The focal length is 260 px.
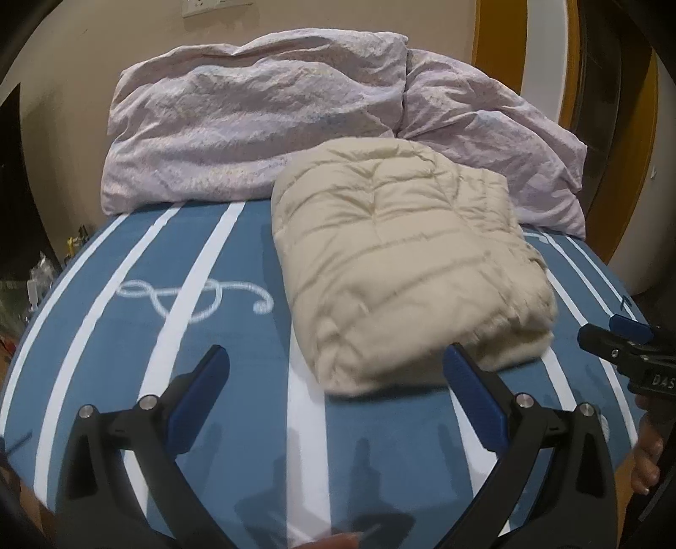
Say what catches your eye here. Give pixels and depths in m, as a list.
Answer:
- crumpled lilac duvet (262, 113): 0.372 m
- cream quilted puffer jacket (405, 262): 0.179 m

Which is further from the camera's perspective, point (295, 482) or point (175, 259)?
point (175, 259)

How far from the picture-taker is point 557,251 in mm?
406

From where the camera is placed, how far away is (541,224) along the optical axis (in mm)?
461

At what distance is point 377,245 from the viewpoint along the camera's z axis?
197mm

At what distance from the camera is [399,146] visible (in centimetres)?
29.7

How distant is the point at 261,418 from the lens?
165mm

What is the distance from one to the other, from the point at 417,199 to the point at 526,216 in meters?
0.393

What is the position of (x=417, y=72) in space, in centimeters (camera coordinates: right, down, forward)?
(16.2, -40.7, 38.3)

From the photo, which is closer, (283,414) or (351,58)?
(283,414)

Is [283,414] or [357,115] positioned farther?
[357,115]

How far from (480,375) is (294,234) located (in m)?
0.191

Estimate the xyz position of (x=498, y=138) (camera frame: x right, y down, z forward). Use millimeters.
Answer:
(316, -269, 382)

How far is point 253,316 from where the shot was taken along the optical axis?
0.784ft

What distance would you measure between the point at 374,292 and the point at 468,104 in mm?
462

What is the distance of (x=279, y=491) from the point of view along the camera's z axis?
124mm

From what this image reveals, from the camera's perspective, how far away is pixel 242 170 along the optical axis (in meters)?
0.405

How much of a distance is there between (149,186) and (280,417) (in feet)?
1.501
